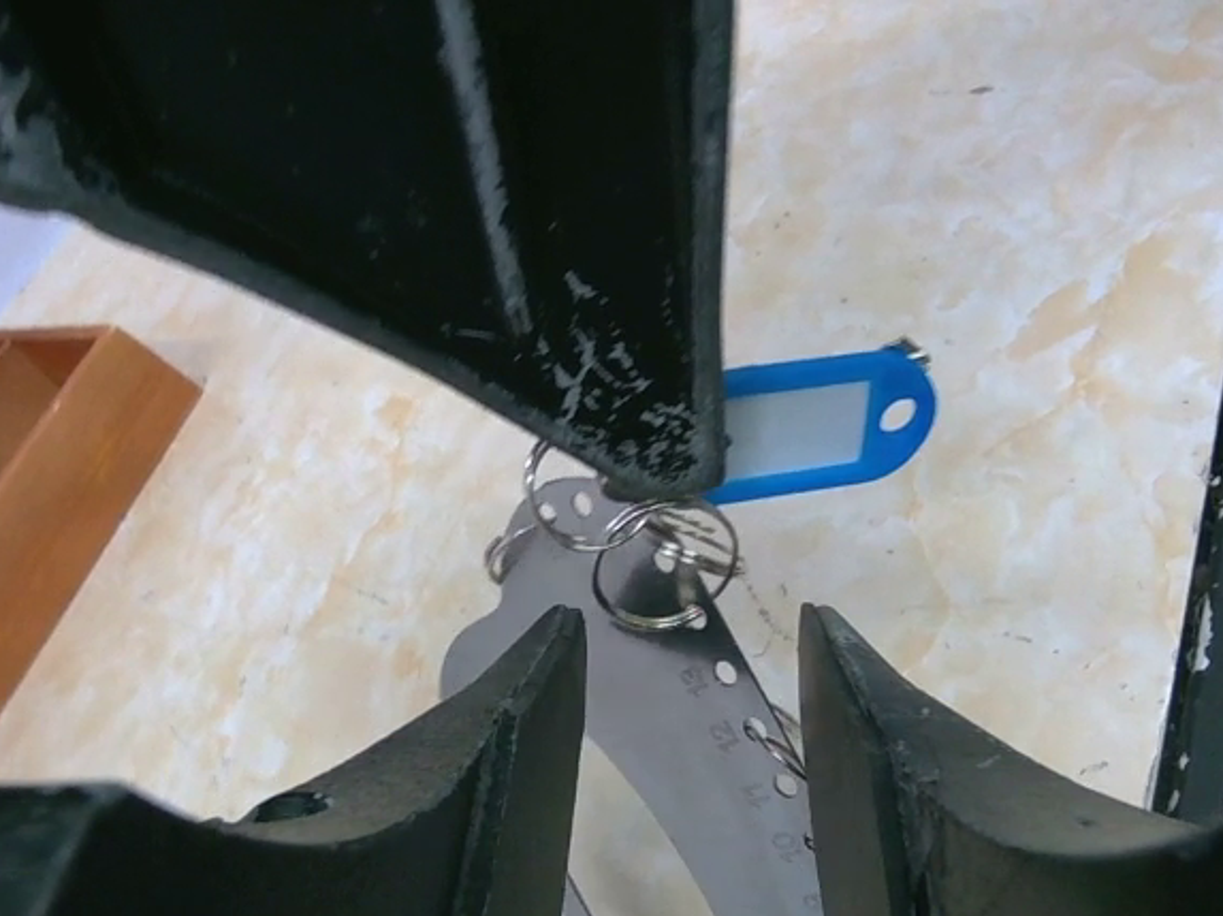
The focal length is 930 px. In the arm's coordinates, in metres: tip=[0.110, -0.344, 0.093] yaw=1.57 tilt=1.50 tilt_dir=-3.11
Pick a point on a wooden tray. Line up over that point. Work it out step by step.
Wooden tray: pixel (62, 417)
Where the gripper would land: (843, 787)
Offset right in the picture ≈ -0.300 m
Offset up in the picture ≈ 0.180 m
Picture right, in the arm's axes = (cos(yaw), sin(yaw)) = (cos(1.57), sin(1.57)) = (0.001, 1.000)
Picture up, in the arm's axes = (-sin(yaw), cos(yaw)) = (-1.000, 0.001)
Move = offset right × picture right + offset up × picture up = -0.300 × (0.001, 1.000) + 0.180 × (-1.000, 0.001) = (-0.180, -0.300) m
New position = tip + move = (0.110, -0.344) + (-0.180, -0.300) = (-0.070, -0.644) m
Distance to move = √((-0.180)² + (-0.300)²) = 0.350 m
Lined up to begin with (within 0.02 m)? 0.350 ≥ 0.02, so no
